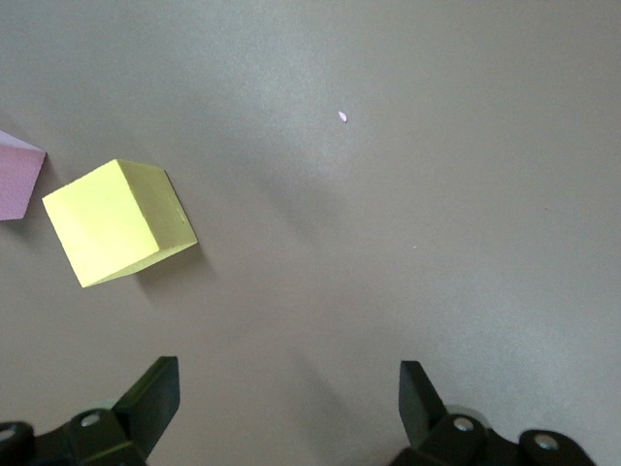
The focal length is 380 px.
Prompt: how far forward must the claw go to be level with the yellow cube at (x=119, y=220)
Response: 7.5 cm

Prompt: how far forward must the claw go to be level with the bright pink block at (x=20, y=157)
Response: 12.3 cm

Prompt: What direction, left or right, puts the gripper in line with the yellow cube at (x=119, y=220)?
Response: Left

Prompt: In the wrist cam view, is the bright pink block at (x=20, y=157) up or down from where the gripper points, and by how much?
Response: Up: 11.1 cm

Prompt: Should the end effector go left or right so it's aligned with the bright pink block at (x=20, y=157)?
Response: Left

